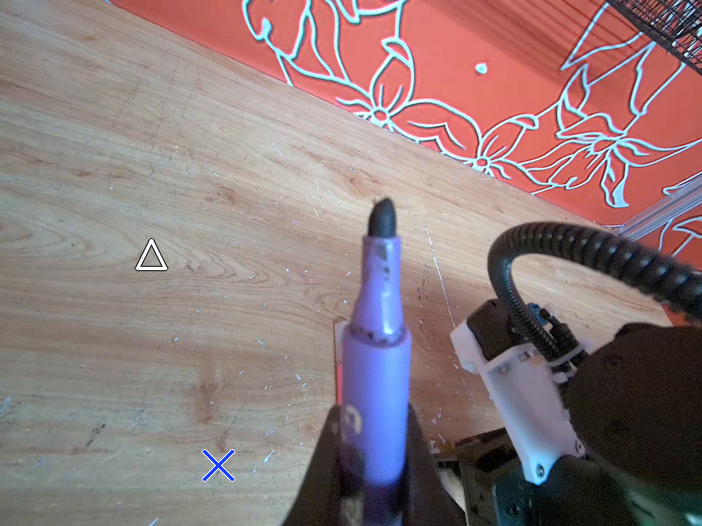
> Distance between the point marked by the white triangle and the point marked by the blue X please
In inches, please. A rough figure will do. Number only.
6
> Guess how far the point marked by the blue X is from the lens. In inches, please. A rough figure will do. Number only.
8
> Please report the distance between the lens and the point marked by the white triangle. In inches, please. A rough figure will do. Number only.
10
